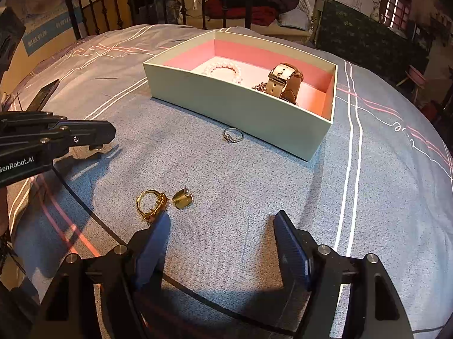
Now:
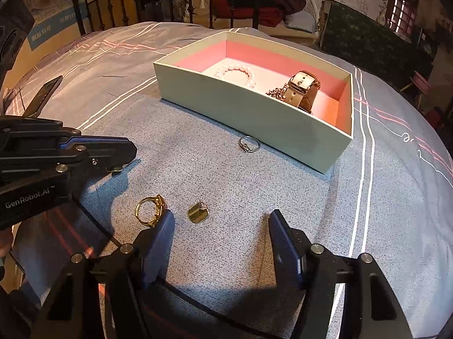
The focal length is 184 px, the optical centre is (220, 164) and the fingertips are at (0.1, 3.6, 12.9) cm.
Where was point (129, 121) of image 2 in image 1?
[121, 119]
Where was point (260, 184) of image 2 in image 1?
[242, 171]
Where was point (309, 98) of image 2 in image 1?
[293, 90]
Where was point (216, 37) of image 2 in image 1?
[204, 37]
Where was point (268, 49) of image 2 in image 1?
[254, 45]
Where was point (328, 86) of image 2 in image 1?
[314, 78]
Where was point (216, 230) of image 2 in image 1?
[199, 215]
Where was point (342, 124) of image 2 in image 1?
[326, 112]
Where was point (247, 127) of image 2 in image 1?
[232, 119]
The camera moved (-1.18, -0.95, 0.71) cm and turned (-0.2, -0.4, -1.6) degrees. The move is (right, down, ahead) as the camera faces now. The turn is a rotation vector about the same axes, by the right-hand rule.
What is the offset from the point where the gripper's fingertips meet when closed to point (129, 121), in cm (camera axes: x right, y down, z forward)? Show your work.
Same point in image 1: (121, 119)
Lens distortion: too large to triangulate
Depth by eye ~ 17.7 cm
Right of the camera ~ -9.8 cm
Down from the camera ~ -4.7 cm
Offset = (right, down, depth) - fingertips = (-9.8, -4.7, 17.7) - (0.1, 3.6, 12.9) = (-9.9, -8.3, 4.8) cm
Between the fingers? no
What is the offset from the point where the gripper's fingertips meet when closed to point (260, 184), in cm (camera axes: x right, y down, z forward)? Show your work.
Same point in image 1: (242, 171)
Lens distortion: small
With the camera's turn undone = (242, 171) rotated by (0.2, 0.4, 1.6) degrees = (243, 171)
Disparity in x = 243 - 260 = -17 px
Pixels from centre = 243 - 220 = 23 px
Depth = (focal length * move right - pixels from centre * move ahead) / disparity = (184 * (-1.18) - 23 * 0.71) / (-17) = (-217.12 - 16.33) / (-17) = -233.45 / (-17) = 13.7 cm
Right of the camera = (x - centre x) * depth / focal length = (260 - 220) * 13.7 / 184 = 3.0 cm
Down from the camera = (y - centre y) * depth / focal length = (184 - 164) * 13.7 / 184 = 1.5 cm
Offset = (right, down, depth) - fingertips = (3.0, 1.5, 13.7) - (0.1, 3.6, 12.9) = (2.9, -2.1, 0.8) cm
Between the fingers? no
